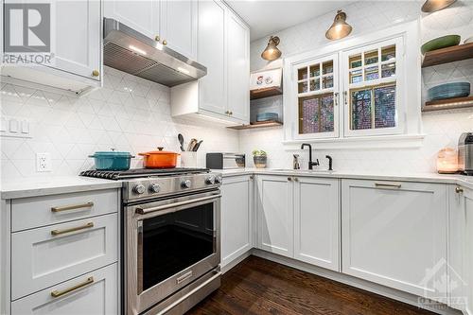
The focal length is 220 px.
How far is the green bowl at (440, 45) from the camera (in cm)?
176.0
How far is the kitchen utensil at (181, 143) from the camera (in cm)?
227.3
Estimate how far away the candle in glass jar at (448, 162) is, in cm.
180.4
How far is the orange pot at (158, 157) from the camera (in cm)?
173.3
